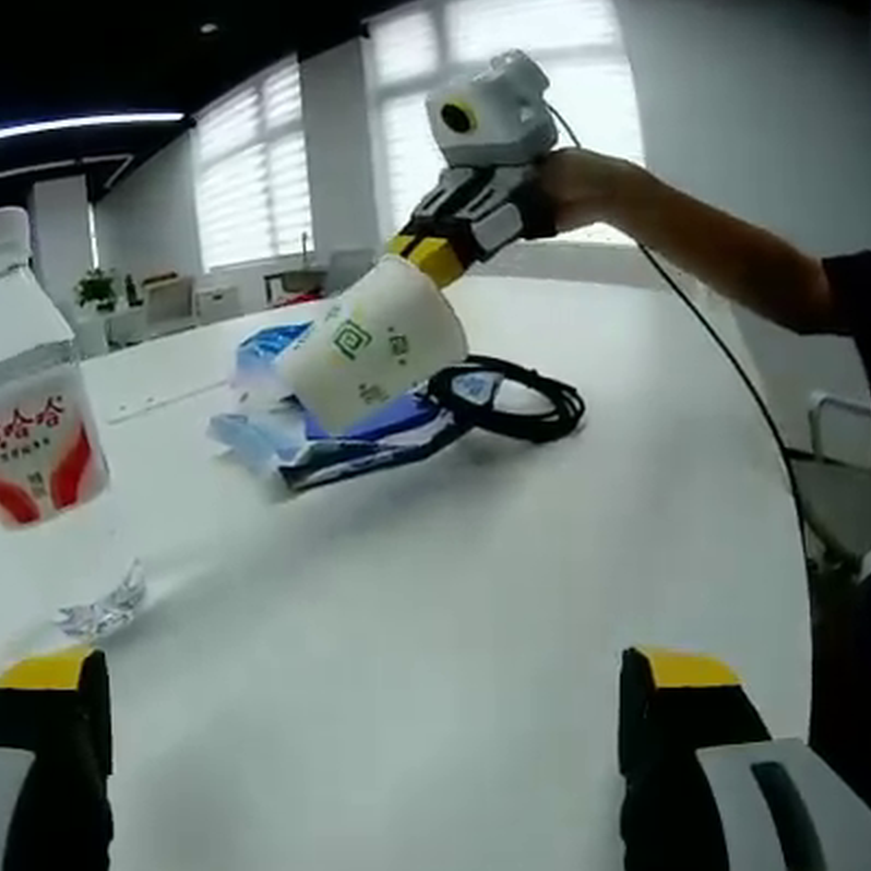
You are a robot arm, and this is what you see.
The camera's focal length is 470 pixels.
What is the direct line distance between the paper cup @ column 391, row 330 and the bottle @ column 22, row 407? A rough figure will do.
160 mm.
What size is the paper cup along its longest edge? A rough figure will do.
83 mm.
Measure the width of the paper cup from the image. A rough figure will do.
57 mm.
